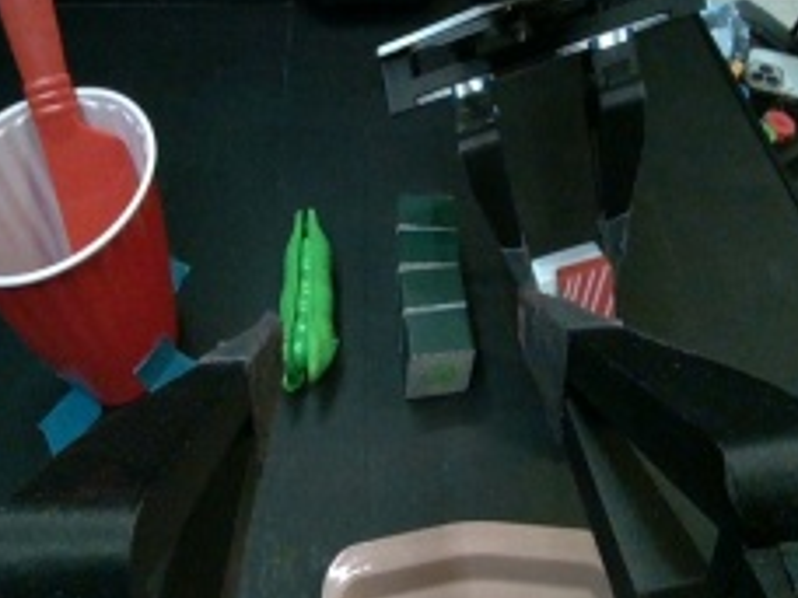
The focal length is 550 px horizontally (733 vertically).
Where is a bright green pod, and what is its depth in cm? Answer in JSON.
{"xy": [309, 305], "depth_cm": 32.1}
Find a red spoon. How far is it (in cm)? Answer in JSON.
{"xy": [26, 19], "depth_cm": 26.5}
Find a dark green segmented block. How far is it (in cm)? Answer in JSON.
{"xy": [432, 305], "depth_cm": 31.2}
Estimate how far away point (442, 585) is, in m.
0.269
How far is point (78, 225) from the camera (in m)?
0.294
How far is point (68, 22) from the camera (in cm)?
50.1
